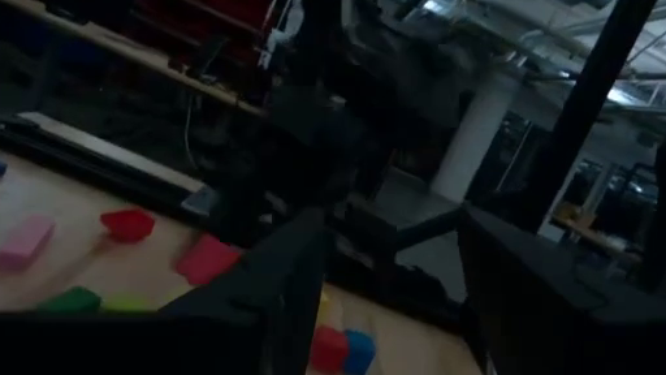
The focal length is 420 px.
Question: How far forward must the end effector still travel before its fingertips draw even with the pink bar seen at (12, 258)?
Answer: Around 20.2 centimeters

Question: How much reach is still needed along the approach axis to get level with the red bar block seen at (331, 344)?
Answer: Around 22.6 centimeters

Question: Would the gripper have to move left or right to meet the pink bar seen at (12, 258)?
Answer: Left

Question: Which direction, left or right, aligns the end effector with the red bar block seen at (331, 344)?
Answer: Left

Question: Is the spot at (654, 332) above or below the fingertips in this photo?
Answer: Below

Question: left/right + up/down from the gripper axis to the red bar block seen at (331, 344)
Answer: 3.7 centimeters left / 25.5 centimeters down

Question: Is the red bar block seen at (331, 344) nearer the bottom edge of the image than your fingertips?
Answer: Yes

